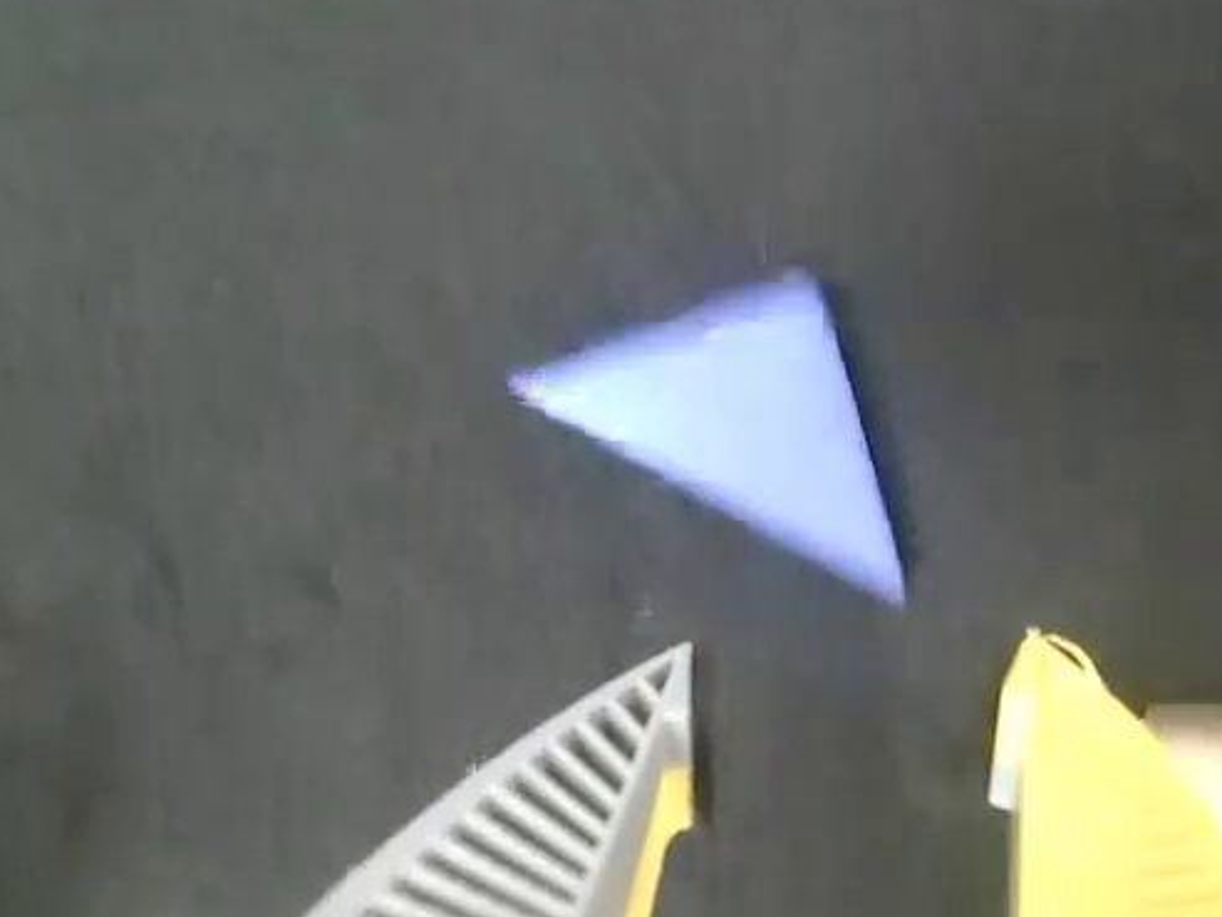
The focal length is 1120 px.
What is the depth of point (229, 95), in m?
0.152
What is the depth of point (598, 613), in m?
0.176
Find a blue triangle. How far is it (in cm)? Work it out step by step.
Location: (725, 432)
Edges: (702, 499), (820, 284)
Apparent size = √((820 − 702)² + (499 − 284)²) = 245 px
Actual size ≈ 3.6 cm
Distance from the camera = focal length × actual size ÷ apparent size = 1120 × 3.6 ÷ 245 = 16.5 cm
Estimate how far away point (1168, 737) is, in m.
0.180
